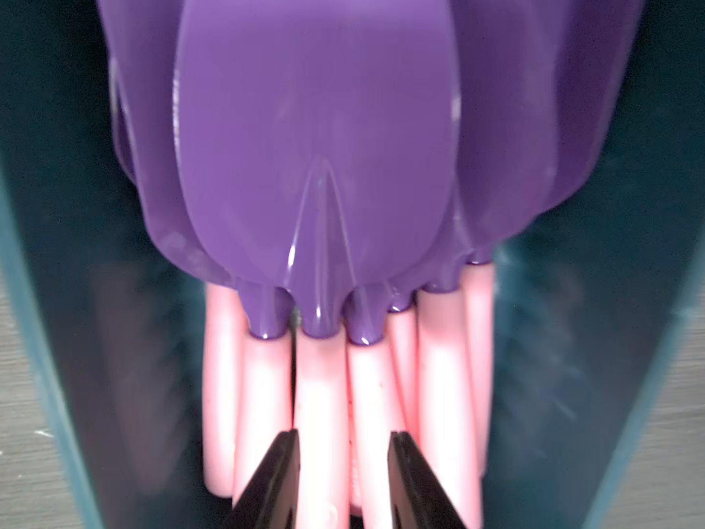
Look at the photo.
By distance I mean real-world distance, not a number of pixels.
What distance is there between point <639, 421> and point <389, 364>?
Answer:
0.08 meters
Which of point <47, 320> and point <639, 421> is at the front, depth-wise?
Answer:
point <47, 320>
Quick one: depth of point <389, 364>?
Answer:
0.12 meters
Which is further off, point <695, 258> or point <411, 319>?
Answer:
point <411, 319>
